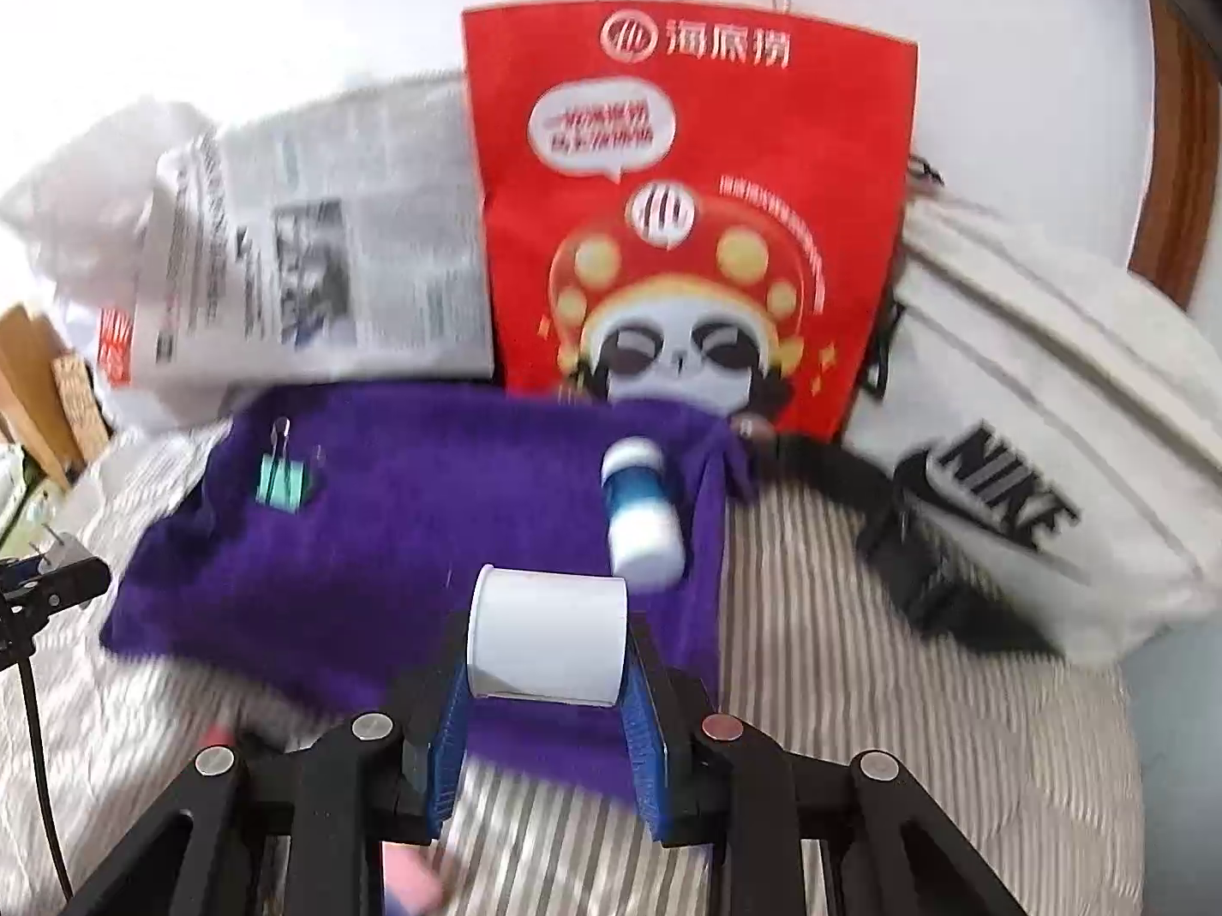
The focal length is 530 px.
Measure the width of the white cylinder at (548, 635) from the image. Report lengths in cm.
3.1
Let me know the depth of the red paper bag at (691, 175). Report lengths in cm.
22.5
